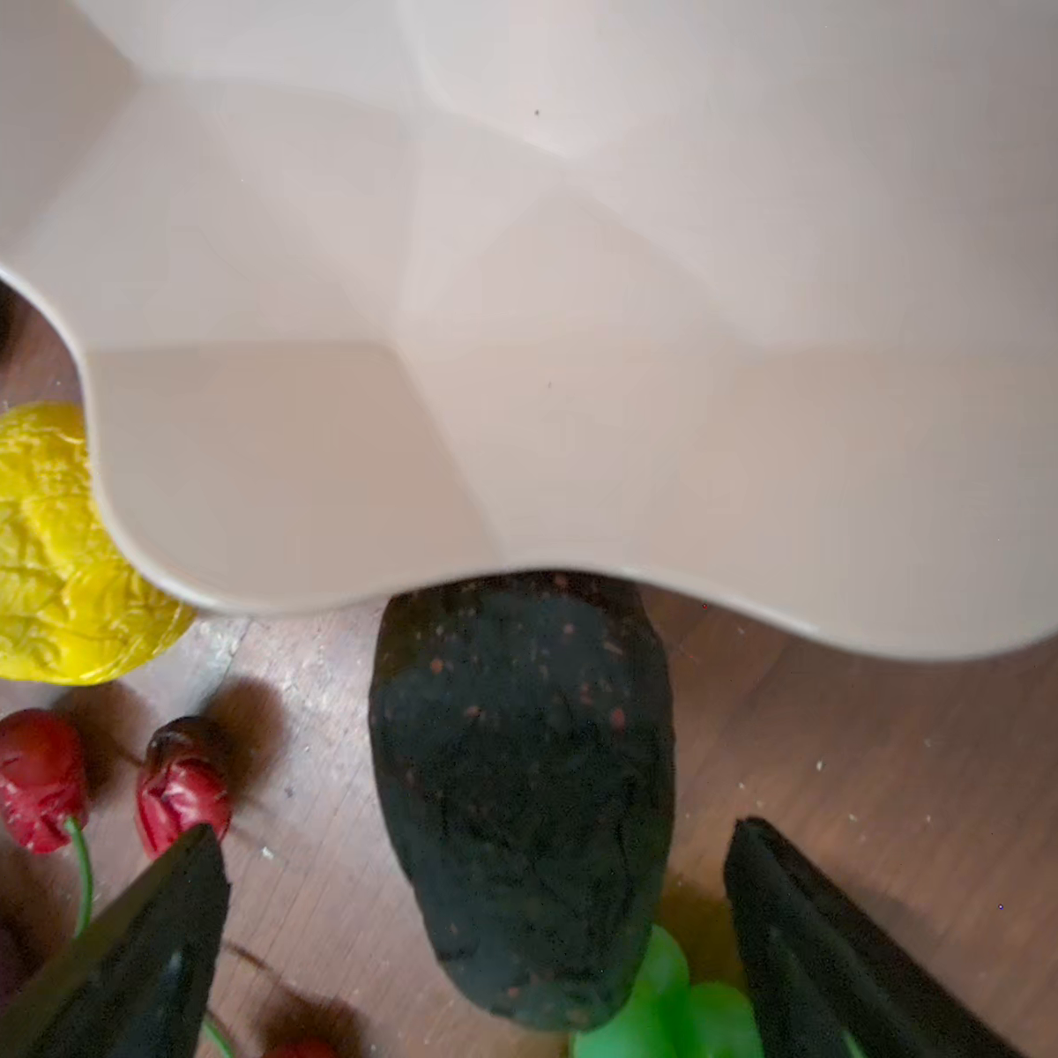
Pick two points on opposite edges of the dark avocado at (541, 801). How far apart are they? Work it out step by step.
True size ≈ 4.3 cm
Opposite edges: (382, 814), (675, 791)
Size in the image = √((675 − 382)² + (814 − 791)²) = 294 px
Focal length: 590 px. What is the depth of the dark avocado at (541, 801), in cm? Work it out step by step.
Depth = focal length × true size / size in the image = 590 × 4.3 / 294 = 8.6 cm
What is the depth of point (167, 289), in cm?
10.1
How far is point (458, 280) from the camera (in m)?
0.116
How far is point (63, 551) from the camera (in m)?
0.106
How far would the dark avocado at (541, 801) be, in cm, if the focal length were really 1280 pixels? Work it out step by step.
Depth = focal length × true size / size in the image = 1280 × 4.3 / 294 = 18.7 cm
